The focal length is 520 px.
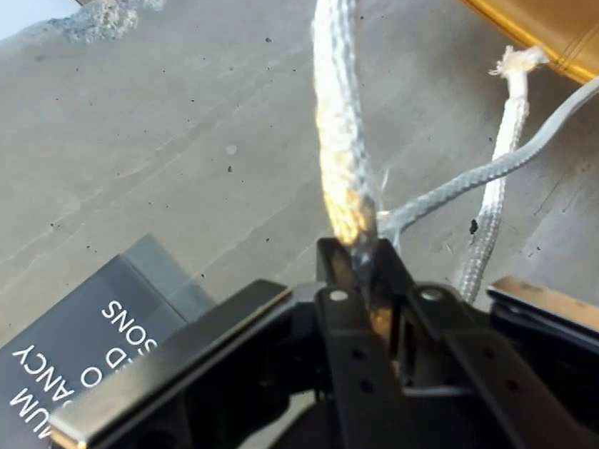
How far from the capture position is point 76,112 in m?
0.563

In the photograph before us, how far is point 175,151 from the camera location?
57.2 centimetres

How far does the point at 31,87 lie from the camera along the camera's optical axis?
563mm

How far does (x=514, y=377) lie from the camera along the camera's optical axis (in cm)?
9.1

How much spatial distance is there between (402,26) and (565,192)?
0.315 m

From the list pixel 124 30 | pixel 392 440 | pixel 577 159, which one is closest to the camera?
pixel 392 440

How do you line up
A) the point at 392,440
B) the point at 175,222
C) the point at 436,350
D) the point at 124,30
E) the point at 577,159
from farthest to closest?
the point at 577,159
the point at 124,30
the point at 175,222
the point at 436,350
the point at 392,440

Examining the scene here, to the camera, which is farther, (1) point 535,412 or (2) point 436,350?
(2) point 436,350

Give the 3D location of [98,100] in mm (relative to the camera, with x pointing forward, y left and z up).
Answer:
(577, 226, 140)

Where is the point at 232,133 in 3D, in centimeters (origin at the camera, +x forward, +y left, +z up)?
(60.3, 7.8, 10.6)

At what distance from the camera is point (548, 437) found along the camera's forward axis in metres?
0.078

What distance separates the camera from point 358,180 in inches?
6.31

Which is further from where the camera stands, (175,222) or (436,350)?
(175,222)

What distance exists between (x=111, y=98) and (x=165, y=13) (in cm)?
15.0

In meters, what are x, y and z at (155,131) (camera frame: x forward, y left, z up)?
(0.578, 0.161, 0.104)

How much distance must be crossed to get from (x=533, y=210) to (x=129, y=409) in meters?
0.678

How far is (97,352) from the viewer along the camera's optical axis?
45.6cm

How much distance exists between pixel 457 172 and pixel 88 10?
497 millimetres

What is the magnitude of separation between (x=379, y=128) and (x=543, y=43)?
197 mm

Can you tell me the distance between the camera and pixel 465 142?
69.2 cm

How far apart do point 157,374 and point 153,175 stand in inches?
18.99

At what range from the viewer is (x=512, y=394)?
8.7 cm

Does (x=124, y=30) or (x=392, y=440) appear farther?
(x=124, y=30)
